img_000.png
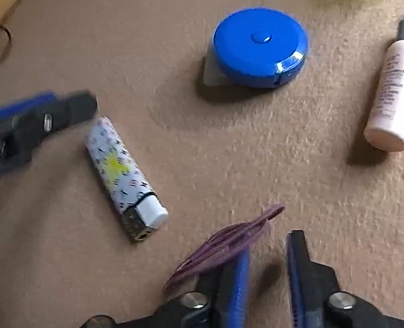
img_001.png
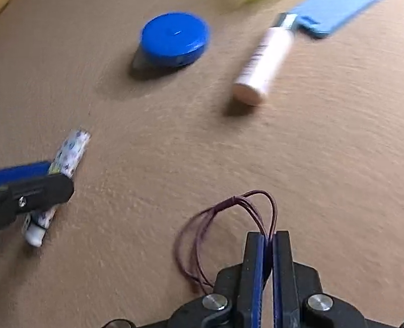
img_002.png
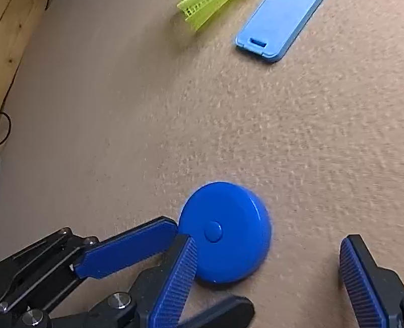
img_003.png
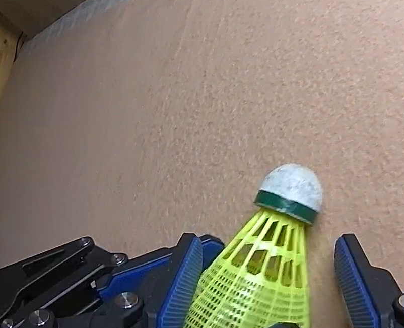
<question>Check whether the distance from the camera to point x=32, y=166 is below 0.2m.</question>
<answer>no</answer>
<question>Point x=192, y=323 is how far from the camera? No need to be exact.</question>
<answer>0.11m</answer>
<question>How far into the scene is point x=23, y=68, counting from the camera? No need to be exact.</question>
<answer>0.50m</answer>
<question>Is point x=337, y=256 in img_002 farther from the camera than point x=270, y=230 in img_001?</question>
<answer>no</answer>
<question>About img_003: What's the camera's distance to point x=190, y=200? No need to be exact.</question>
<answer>0.18m</answer>
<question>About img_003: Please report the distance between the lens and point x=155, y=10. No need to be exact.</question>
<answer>0.26m</answer>
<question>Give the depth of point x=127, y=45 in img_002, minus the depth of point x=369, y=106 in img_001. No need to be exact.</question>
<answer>0.11m</answer>
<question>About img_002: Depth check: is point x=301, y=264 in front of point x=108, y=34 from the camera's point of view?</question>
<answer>yes</answer>
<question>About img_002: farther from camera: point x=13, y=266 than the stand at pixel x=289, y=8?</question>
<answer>no</answer>
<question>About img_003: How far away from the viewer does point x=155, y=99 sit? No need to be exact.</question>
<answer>0.22m</answer>
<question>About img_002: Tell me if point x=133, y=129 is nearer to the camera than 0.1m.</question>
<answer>no</answer>
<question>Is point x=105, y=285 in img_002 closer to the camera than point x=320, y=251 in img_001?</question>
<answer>no</answer>
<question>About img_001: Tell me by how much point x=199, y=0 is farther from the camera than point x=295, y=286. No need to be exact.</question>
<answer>0.18m</answer>
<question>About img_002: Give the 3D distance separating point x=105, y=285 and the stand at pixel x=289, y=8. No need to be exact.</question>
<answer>0.23m</answer>
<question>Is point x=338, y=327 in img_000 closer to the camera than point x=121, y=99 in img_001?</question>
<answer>yes</answer>
